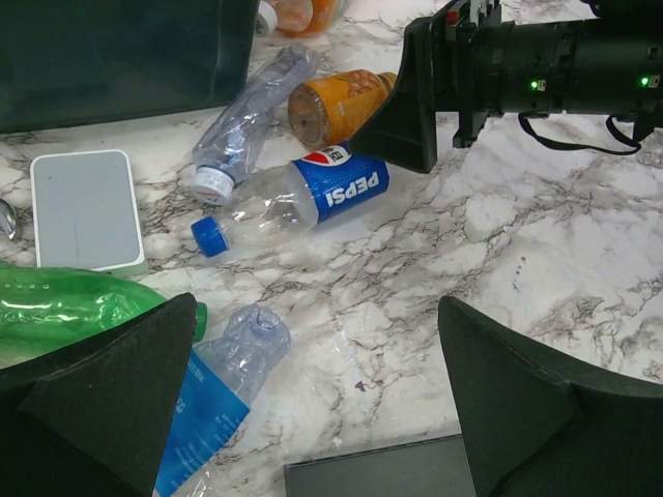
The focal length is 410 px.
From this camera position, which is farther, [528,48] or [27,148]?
[27,148]

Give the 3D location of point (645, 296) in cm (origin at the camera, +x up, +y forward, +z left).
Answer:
(-4.8, 45.0, -34.9)

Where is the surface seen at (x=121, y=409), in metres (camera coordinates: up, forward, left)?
(-0.038, 0.097, 0.052)

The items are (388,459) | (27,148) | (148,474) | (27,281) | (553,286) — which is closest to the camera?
(148,474)

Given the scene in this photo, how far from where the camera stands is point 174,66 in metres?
0.318

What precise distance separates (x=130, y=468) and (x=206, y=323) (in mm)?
197

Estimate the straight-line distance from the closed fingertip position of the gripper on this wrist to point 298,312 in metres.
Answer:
0.196

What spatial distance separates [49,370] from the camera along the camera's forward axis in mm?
80

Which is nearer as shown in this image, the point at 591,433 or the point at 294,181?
the point at 591,433

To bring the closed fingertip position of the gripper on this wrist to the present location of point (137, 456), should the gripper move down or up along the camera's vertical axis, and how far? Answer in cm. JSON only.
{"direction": "down", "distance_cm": 3.4}

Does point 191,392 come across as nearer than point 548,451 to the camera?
No

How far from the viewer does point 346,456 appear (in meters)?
0.289

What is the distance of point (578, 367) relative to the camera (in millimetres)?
84

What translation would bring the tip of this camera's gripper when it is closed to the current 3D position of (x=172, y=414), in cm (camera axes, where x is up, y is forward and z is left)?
(-3.2, -2.1, 4.5)

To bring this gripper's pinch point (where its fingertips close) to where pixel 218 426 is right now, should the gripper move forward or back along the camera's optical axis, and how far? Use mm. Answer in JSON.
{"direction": "forward", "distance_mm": 84}

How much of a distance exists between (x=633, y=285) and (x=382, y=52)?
1.297 ft

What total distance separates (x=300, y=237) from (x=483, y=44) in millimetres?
205

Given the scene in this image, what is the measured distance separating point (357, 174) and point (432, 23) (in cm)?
13.6

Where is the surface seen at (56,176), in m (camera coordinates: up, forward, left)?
(0.059, 0.308, 0.214)

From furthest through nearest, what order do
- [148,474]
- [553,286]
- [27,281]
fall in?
1. [553,286]
2. [27,281]
3. [148,474]

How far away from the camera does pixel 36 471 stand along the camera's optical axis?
7.1cm

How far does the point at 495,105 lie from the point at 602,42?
67mm

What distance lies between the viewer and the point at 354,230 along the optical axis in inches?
15.14

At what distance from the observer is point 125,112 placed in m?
0.351

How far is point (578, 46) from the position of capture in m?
0.236

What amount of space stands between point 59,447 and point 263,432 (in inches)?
9.60

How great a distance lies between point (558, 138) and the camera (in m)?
0.513
